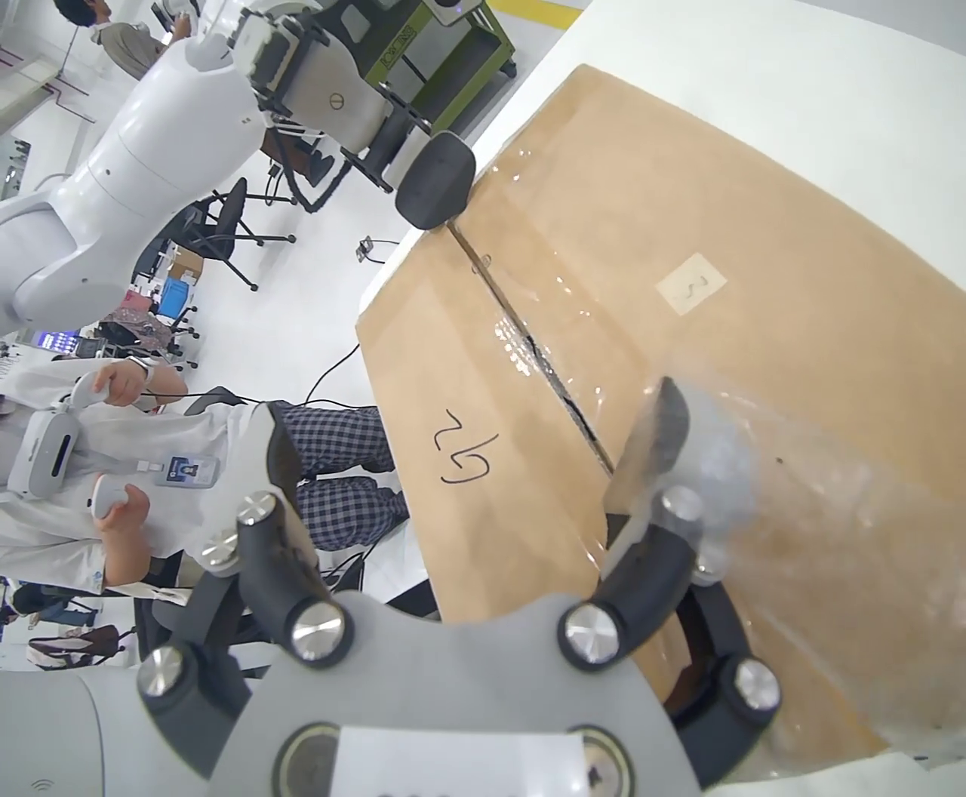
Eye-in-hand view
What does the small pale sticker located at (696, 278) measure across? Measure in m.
0.021 meters

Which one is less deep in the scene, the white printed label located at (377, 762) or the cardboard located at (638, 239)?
The white printed label

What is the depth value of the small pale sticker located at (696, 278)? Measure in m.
0.134 meters

